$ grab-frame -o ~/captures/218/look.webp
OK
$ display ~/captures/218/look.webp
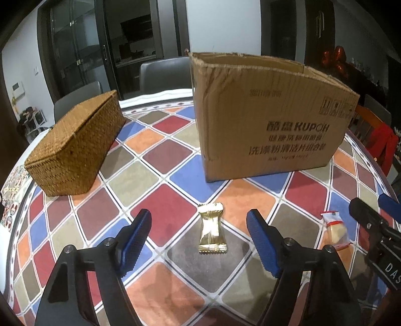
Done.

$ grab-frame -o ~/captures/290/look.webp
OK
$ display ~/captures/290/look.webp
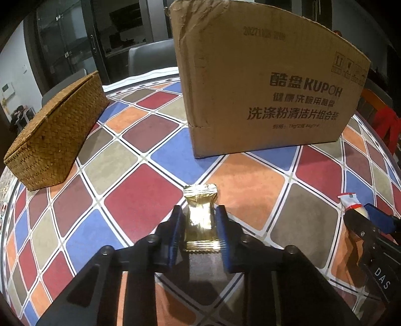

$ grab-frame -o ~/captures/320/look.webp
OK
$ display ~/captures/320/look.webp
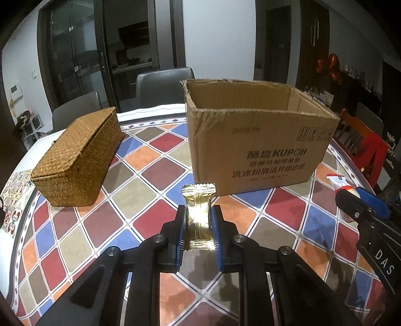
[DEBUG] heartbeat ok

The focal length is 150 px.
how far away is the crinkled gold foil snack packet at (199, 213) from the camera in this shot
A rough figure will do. 118 mm
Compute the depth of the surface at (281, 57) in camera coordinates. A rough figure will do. 1963 mm
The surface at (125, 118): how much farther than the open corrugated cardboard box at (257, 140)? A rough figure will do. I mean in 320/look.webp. 337 mm
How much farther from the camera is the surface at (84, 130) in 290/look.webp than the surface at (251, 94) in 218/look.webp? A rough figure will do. 100 mm
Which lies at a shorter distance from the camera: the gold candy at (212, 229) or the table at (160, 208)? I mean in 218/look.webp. the gold candy
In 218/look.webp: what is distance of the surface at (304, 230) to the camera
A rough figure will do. 148 mm
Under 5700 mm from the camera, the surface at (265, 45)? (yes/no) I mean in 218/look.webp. yes
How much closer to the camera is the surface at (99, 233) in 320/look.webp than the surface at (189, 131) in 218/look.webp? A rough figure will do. 107 mm
